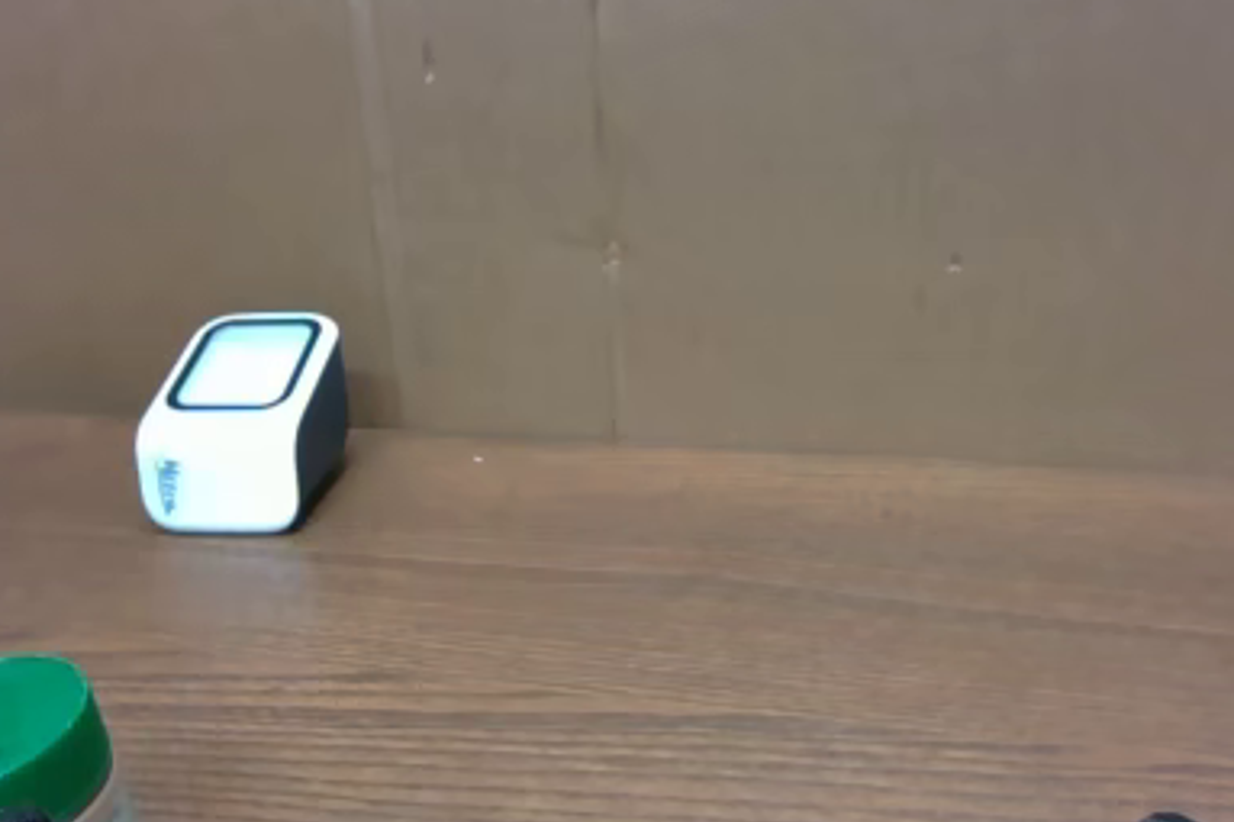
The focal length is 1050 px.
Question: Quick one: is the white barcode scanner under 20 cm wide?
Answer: yes

